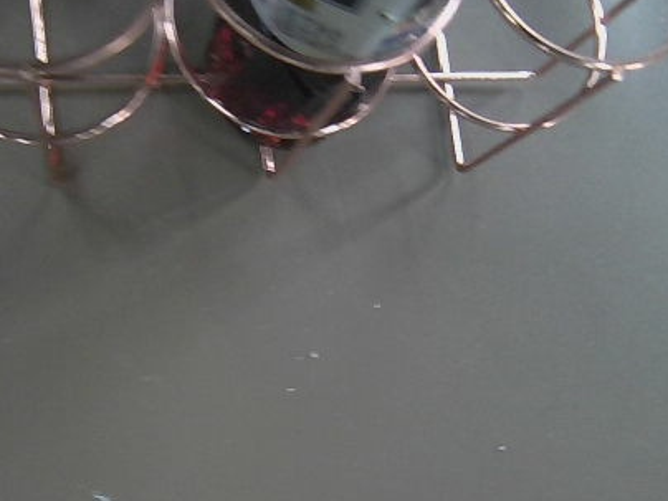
Along the camera's viewing axis, the surface at [465, 442] is 34 cm out.
Along the camera's viewing axis, the surface at [419, 71] is 36 cm out.
Along the camera's viewing axis, the surface at [301, 391] is 32 cm out.
Along the camera's viewing axis, the surface at [622, 232] is 38 cm out.
Along the camera's viewing axis, the surface at [665, 95] is 41 cm out.
Along the camera's viewing axis, the surface at [258, 463] is 31 cm out.
